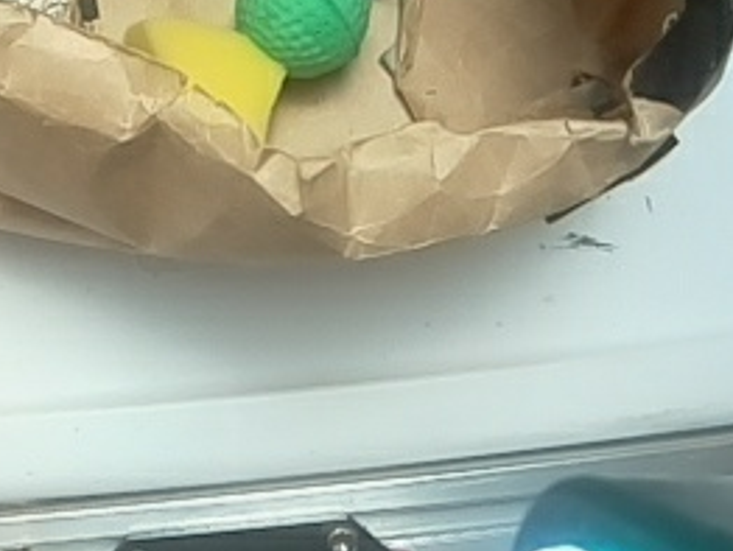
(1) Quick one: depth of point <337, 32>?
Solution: Close to 29.3 centimetres.
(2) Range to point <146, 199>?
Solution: I'd estimate 19.5 centimetres.
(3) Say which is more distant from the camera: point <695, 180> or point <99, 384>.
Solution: It's point <695, 180>.
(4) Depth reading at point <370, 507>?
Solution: 32.6 centimetres or so.
